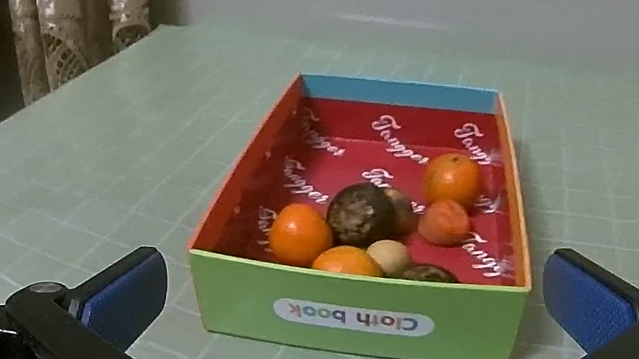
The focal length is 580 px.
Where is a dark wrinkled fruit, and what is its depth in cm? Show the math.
Pixel: (359, 213)
Edge pixels: (350, 185), (371, 242)
Apparent size = √((371 - 350)² + (242 - 185)²) = 61 px
Actual size ≈ 3.8 cm
Distance = focal length × actual size / apparent size = 580 × 3.8 / 61 = 36.1 cm
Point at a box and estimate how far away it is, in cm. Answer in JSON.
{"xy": [333, 133], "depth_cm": 49.5}
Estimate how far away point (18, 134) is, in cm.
48.4
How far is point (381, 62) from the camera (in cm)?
68.0
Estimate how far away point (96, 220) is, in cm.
37.8
